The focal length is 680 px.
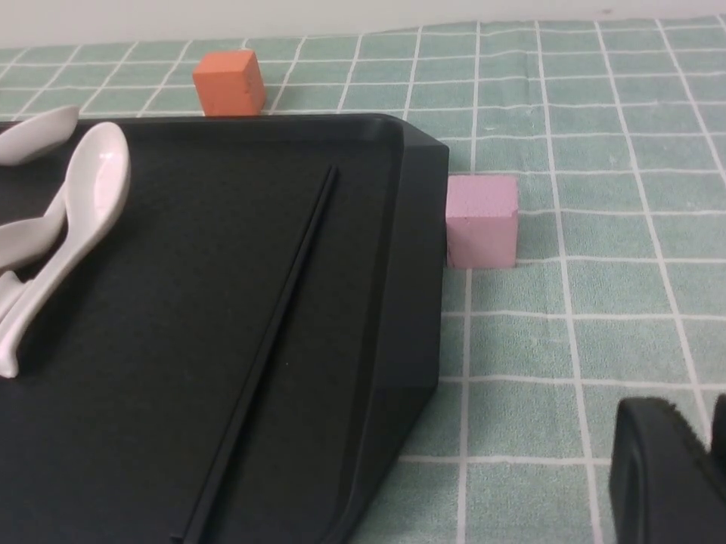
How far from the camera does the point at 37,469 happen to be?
0.28 meters

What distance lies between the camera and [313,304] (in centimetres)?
33.7

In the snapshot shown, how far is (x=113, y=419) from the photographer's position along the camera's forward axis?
0.30 meters

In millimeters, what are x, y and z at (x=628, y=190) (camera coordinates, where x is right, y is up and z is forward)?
(156, 48, 396)

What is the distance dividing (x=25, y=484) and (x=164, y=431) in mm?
55

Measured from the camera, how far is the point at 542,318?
0.33 m

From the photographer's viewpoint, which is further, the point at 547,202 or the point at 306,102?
the point at 306,102

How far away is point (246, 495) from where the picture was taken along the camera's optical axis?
26.5cm

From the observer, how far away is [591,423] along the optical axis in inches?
11.11

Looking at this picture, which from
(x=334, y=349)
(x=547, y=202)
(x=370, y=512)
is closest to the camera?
(x=370, y=512)

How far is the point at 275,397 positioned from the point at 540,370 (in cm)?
11.8

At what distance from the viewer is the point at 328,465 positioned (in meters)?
0.27

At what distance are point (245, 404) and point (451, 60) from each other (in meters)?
0.35

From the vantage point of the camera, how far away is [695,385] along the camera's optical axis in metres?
0.29

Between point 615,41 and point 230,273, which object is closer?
point 230,273

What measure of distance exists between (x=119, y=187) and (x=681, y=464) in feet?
1.13

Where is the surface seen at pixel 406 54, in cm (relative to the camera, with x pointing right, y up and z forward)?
(3.5, 17.5, 55.2)

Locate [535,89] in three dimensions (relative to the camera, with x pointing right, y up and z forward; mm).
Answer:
(125, 132, 493)

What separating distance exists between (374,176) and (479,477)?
0.670 ft

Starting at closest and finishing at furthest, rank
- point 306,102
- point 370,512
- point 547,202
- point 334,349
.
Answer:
point 370,512 < point 334,349 < point 547,202 < point 306,102

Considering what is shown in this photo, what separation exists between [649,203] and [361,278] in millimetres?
175

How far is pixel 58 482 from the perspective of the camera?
0.28 m
